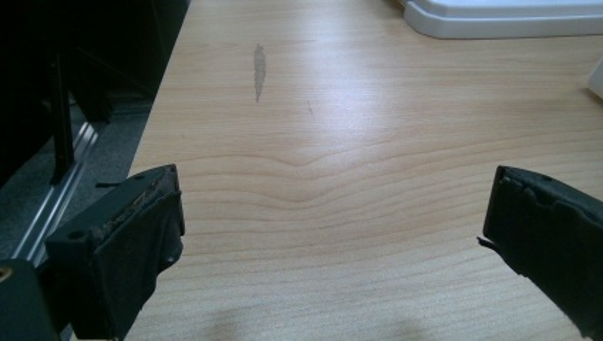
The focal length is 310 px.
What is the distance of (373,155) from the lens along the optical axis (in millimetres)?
192

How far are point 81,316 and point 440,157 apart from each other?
189 millimetres

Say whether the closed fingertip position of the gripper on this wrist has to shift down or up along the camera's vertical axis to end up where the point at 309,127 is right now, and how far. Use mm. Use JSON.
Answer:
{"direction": "up", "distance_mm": 37}

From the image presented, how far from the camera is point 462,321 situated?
123 millimetres

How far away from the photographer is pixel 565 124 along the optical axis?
0.220 meters

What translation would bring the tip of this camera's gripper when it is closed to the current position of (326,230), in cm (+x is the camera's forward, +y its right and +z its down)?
(3.9, 0.3, 2.2)

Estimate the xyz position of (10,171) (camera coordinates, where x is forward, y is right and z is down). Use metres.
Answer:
(1.151, -1.093, 0.002)

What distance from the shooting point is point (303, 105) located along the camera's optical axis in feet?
0.747

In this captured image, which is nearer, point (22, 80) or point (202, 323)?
point (202, 323)

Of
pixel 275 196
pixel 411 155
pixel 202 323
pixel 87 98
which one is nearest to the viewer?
pixel 202 323

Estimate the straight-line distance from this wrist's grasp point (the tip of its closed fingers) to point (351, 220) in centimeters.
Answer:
4.9

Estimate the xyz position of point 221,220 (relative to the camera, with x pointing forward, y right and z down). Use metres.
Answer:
(0.155, -0.040, 0.025)

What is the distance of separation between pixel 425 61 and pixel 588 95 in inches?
5.04

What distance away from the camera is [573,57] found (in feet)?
0.968

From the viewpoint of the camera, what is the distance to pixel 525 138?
0.207m

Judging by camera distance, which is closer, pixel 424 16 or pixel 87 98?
pixel 424 16

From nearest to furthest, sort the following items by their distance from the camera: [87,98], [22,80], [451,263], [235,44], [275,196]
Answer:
[451,263], [275,196], [235,44], [22,80], [87,98]

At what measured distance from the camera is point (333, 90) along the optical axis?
244mm

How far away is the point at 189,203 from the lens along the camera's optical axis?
0.162 meters

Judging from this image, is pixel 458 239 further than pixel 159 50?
No

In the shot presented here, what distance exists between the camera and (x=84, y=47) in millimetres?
1339

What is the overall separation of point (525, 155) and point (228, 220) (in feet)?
0.614

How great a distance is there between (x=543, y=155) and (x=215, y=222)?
0.205 m

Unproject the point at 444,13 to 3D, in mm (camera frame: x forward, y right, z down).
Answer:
(309, 144, -159)

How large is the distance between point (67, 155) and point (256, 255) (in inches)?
56.76

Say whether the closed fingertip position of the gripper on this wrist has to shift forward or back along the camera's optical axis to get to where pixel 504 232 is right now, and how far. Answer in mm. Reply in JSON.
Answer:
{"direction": "back", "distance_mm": 28}

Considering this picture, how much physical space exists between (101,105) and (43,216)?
0.606m
